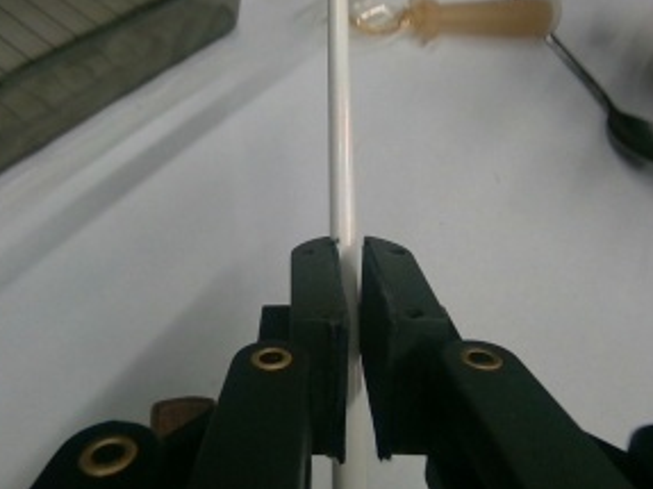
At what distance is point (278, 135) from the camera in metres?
0.18

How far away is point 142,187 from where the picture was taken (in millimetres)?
158

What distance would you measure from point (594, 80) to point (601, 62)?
0.02 metres

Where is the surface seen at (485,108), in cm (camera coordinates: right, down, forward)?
(7.1, -6.2, 22.6)

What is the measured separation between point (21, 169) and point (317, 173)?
0.319ft

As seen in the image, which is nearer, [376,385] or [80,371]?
[376,385]

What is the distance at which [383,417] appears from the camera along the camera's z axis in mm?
77

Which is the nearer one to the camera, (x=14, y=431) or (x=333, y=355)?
(x=333, y=355)

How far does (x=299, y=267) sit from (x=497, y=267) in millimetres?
110

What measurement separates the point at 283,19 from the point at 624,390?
0.20 m

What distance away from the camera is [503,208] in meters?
0.20

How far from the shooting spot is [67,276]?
0.14 m

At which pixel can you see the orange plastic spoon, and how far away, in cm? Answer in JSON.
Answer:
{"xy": [469, 17], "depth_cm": 24.3}

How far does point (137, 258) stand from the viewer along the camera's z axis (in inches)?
5.72

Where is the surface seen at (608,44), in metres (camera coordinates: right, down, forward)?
(0.158, -0.112, 0.283)

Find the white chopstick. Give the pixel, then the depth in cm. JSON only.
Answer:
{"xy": [342, 146], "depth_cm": 11.5}

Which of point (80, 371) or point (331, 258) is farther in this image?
point (80, 371)

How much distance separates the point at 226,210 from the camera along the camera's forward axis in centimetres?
16.2

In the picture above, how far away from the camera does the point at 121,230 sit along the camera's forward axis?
0.487 ft
